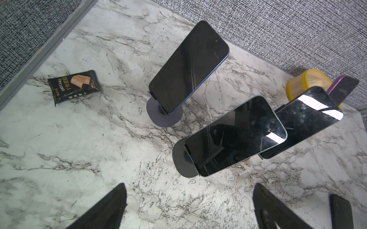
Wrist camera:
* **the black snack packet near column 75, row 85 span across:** 4.3 centimetres.
